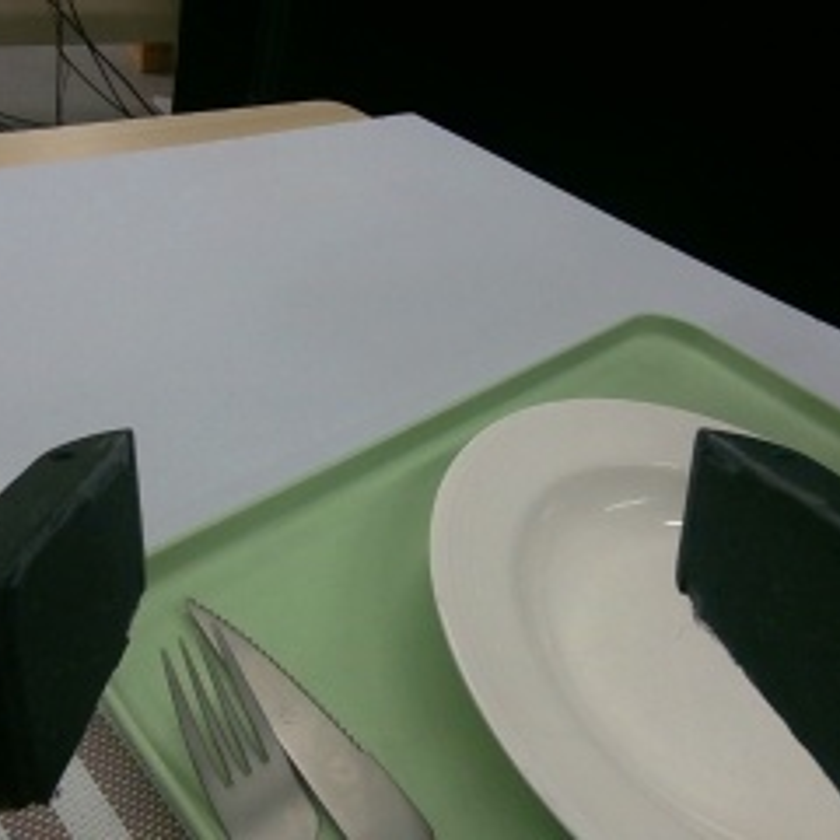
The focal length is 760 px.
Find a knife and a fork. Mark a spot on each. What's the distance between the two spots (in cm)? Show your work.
Knife: at (358, 792), depth ≈ 20.6 cm
Fork: at (260, 799), depth ≈ 19.8 cm
Difference in the image plane ≈ 2.6 cm
Depth difference = 20.6 - 19.8 = 0.8 cm
Total distance = √(difference in the image plane² + depth difference²) = √(2.6² + 0.8²) = 2.7 cm
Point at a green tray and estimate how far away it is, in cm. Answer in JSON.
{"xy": [306, 568], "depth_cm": 26.2}
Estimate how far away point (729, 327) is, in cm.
48.3
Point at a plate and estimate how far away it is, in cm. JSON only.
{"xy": [656, 754], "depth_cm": 23.3}
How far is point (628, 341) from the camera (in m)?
0.429
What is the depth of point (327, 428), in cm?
32.7
